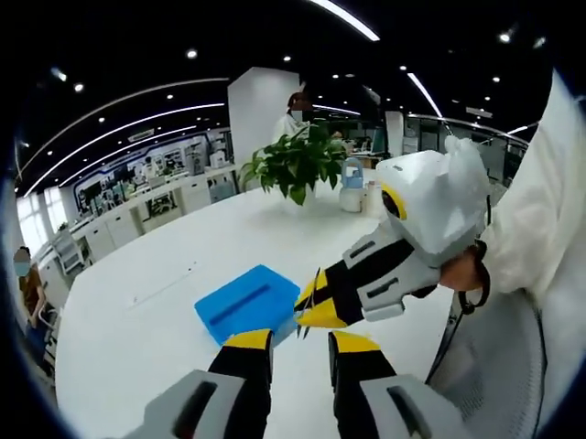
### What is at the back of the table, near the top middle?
It is a leafy green plant.

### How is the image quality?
Slightly blurry, with strong fisheye distortion.

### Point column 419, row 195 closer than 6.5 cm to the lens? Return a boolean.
False

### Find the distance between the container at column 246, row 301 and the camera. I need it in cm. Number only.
37

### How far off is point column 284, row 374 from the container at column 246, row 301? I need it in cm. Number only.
18

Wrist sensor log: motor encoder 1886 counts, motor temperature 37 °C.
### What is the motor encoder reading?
The motor encoder reads 1886 counts.

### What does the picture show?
A fisheye view over a white table in a large office or lab, with gripper jaws in the foreground, a blue tray, a leafy plant and a person's arm with a second gripper device.

